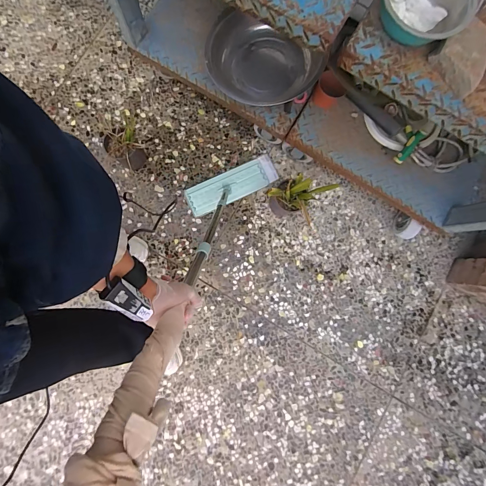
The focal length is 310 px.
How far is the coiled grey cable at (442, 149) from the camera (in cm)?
105.0
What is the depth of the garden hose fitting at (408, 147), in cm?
100.3
